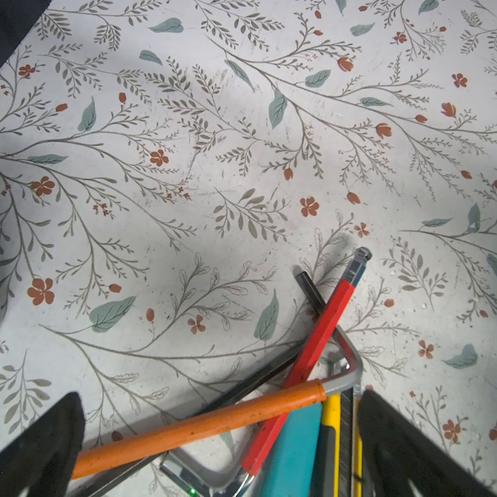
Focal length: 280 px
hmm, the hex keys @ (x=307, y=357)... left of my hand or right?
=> right
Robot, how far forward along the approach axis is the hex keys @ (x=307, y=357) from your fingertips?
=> 70 millimetres
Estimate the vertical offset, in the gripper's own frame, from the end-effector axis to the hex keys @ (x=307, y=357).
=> down 52 millimetres
